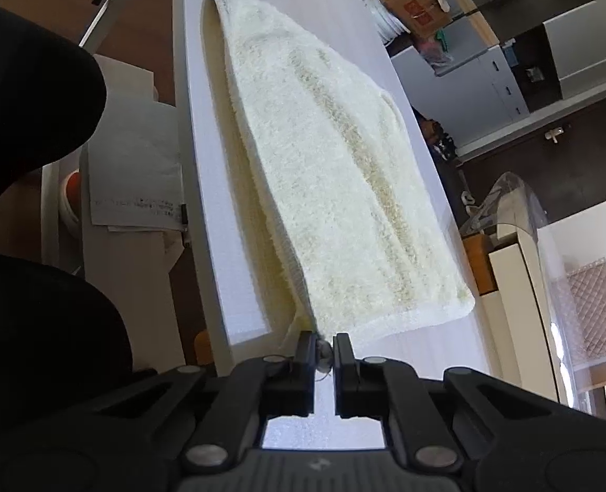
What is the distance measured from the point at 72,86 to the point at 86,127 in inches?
2.01

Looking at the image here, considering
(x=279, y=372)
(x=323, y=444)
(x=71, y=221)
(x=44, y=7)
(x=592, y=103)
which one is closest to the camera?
(x=279, y=372)

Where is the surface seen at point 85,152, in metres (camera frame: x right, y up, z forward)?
(-0.294, 0.127, 0.459)

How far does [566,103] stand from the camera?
272.2 cm

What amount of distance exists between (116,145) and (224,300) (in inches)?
17.41

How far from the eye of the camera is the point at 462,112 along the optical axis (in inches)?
110.19

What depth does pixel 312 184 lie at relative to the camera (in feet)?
0.759

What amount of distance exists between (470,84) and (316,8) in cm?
252.6

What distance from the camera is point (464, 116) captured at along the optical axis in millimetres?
2847

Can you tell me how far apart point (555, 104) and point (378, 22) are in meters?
2.049

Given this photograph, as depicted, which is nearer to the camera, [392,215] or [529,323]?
[392,215]

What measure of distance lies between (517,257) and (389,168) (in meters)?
0.215

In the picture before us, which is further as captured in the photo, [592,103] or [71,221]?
[592,103]

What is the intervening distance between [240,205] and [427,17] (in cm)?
223.3

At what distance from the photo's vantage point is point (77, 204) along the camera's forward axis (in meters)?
0.495

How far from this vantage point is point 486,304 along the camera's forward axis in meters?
0.449

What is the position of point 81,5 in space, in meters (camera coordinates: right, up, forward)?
(-0.686, 0.734, 0.883)

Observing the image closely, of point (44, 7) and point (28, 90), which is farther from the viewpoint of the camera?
point (44, 7)

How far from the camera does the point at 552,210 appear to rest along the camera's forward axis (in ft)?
9.402

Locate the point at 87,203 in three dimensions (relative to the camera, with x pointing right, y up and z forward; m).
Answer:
(-0.281, 0.055, 0.451)

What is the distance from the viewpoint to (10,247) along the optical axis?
22.05 inches

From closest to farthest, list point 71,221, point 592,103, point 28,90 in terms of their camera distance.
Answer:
point 28,90, point 71,221, point 592,103

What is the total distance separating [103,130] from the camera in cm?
48.3
